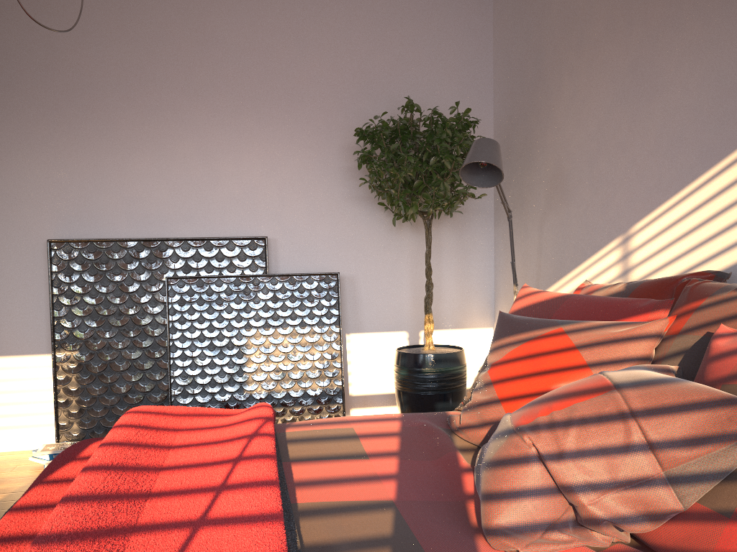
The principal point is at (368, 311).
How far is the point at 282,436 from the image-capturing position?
1.94m

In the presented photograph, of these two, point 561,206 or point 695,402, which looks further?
point 561,206

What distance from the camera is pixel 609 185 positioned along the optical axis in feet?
9.47

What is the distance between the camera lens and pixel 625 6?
8.91 ft

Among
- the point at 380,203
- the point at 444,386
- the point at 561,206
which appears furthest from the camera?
the point at 380,203

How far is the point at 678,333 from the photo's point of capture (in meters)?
1.86

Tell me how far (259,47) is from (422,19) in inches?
41.5

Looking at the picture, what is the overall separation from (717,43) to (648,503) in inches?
69.3

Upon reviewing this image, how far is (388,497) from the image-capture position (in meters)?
1.51

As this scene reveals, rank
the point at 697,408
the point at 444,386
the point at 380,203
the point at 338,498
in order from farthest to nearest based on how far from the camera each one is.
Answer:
the point at 380,203
the point at 444,386
the point at 338,498
the point at 697,408

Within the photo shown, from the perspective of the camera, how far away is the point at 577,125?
3.14 m

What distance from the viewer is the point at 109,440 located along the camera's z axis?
1.59 meters

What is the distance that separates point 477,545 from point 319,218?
2.99 metres

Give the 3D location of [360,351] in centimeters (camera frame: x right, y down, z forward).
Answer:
(-5, 26, 413)

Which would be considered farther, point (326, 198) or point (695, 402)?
point (326, 198)

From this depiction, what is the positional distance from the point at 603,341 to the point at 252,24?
119 inches

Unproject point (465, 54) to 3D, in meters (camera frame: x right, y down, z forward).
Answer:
(0.62, -1.66, 4.11)

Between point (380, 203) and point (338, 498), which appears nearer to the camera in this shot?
point (338, 498)

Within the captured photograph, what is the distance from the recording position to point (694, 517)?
1182 millimetres

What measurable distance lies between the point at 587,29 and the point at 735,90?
1090 millimetres

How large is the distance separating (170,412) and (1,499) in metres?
1.51

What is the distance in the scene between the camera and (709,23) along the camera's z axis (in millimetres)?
2238

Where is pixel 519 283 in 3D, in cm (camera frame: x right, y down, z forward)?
(92, -17, 388)
